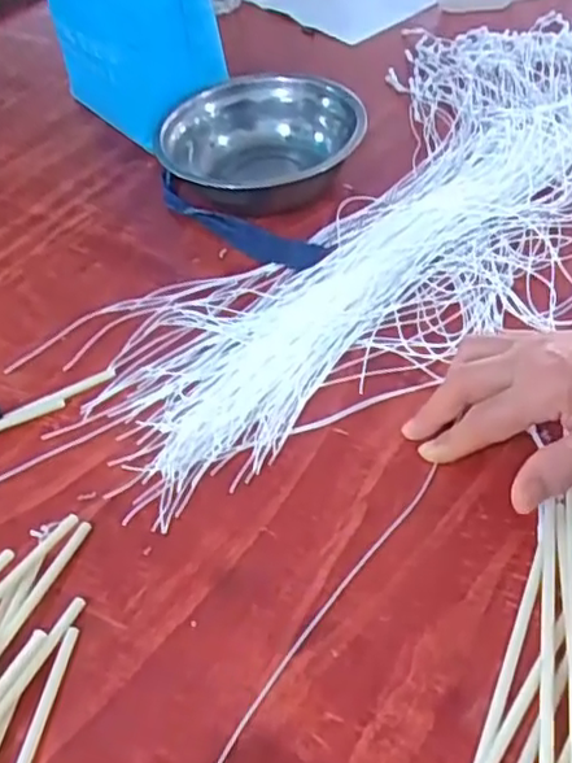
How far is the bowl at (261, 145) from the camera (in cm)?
62.6
